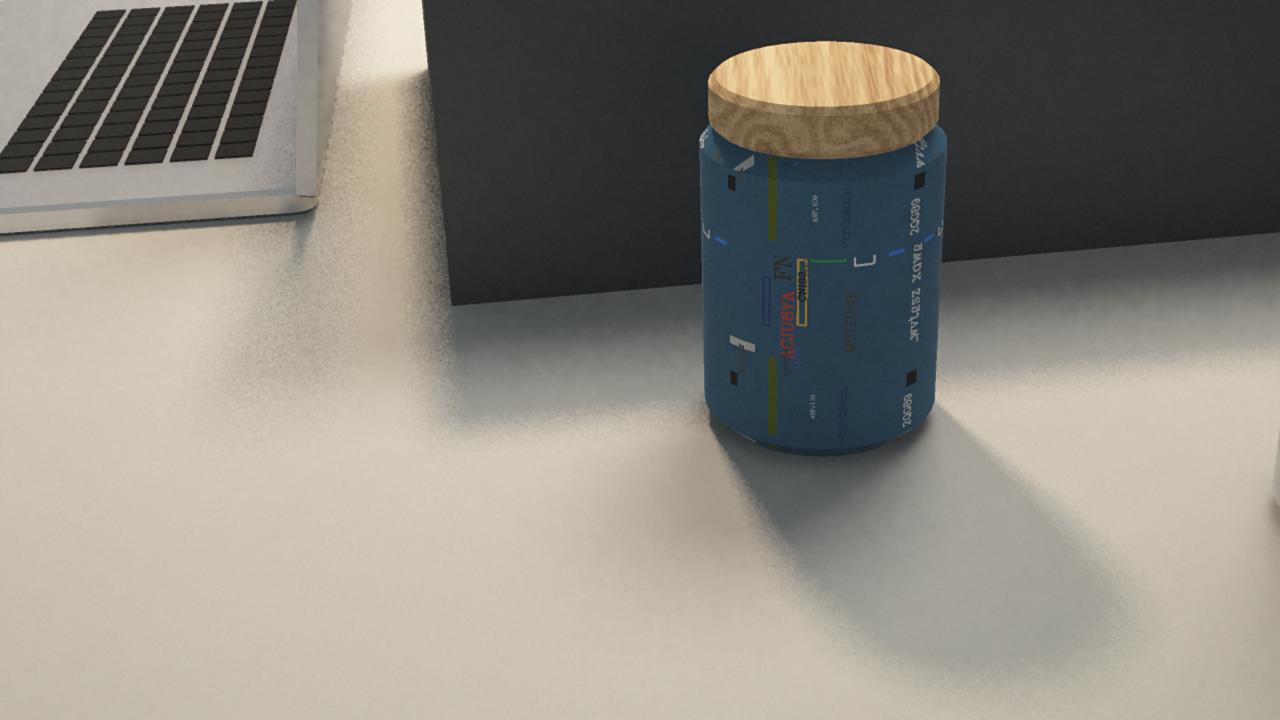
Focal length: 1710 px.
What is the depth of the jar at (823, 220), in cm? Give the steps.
Actual size ≈ 12.3 cm
Opposite edges: (823, 42), (823, 456)
Apparent size = 456 − 42 = 414 px
Depth = focal length × actual size / apparent size = 1710 × 12.3 / 414 = 50.8 cm
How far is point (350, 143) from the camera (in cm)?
78.3
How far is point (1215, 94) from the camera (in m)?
0.624
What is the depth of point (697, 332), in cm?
59.3
